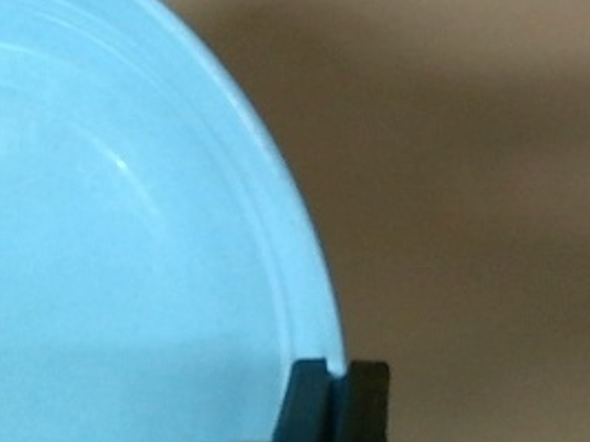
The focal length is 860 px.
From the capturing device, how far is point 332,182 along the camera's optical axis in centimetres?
33.6

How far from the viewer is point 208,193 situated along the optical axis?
173mm

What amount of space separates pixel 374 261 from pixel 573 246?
7.8 centimetres

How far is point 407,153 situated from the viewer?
32.6cm

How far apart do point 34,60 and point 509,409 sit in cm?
24.9

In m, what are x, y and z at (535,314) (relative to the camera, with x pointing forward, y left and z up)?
(0.335, -0.095, -0.037)

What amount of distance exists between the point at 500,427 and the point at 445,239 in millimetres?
83

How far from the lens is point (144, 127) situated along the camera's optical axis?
17.2 centimetres

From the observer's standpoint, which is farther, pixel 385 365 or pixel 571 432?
pixel 571 432

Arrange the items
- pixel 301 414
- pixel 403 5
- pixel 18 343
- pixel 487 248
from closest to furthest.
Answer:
pixel 301 414 < pixel 18 343 < pixel 403 5 < pixel 487 248

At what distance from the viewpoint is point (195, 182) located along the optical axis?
0.568 feet

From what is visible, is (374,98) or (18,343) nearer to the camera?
(18,343)

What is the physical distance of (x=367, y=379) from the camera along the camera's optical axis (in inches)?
6.06

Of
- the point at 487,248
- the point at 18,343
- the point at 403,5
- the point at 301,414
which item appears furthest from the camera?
the point at 487,248

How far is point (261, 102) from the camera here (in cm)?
33.2

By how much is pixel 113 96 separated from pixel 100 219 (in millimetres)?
26

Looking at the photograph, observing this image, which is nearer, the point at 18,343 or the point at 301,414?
the point at 301,414

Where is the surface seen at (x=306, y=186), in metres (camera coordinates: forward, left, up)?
(0.339, -0.005, 0.014)

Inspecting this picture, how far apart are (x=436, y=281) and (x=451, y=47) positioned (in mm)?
93

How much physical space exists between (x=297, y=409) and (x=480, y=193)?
19.8 cm

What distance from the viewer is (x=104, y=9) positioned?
0.536ft

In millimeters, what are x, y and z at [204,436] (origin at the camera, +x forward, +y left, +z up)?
(186, 18, -43)

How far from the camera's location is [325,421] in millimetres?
145
